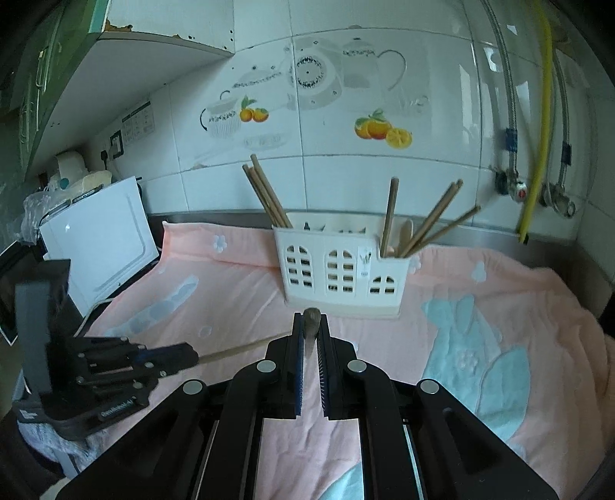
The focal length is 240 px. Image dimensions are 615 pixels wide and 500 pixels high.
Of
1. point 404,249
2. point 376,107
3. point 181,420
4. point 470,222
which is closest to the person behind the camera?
point 181,420

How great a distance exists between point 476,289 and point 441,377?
0.22m

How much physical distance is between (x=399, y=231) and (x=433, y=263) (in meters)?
0.13

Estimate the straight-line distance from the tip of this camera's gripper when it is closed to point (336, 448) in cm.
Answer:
17.0

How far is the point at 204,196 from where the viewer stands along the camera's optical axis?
52.9 centimetres

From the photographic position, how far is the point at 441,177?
1.151 feet

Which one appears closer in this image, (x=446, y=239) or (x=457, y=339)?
(x=457, y=339)

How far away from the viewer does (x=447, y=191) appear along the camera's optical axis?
0.669ft

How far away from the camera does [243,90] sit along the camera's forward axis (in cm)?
36.7

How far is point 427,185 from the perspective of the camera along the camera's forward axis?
1.207 feet

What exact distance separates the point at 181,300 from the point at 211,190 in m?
0.26

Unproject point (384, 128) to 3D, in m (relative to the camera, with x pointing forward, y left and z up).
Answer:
(0.342, -0.132, 0.227)

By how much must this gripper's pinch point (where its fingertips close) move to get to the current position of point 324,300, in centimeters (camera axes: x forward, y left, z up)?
(23.3, -2.6, -2.3)

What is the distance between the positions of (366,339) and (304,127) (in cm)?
37.3

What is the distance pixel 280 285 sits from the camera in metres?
0.44

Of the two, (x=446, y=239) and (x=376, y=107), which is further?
(x=446, y=239)

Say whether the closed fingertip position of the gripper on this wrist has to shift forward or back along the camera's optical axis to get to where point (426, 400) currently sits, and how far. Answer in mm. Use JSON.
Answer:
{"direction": "back", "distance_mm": 72}

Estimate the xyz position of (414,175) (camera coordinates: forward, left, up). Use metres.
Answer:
(0.367, -0.190, 0.153)

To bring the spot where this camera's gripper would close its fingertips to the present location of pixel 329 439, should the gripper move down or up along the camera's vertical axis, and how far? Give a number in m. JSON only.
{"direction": "down", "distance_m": 0.152}

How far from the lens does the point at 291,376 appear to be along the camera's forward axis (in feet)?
0.25

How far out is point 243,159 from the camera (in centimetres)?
44.9

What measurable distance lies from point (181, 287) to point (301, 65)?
1.665 feet

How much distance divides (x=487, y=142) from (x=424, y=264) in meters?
0.26

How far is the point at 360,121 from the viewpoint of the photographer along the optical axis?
0.35 meters

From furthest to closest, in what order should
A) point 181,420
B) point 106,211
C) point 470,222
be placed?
point 106,211 → point 470,222 → point 181,420

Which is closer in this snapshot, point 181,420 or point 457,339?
point 181,420

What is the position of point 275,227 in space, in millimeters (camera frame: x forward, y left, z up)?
(324, 43, 47)
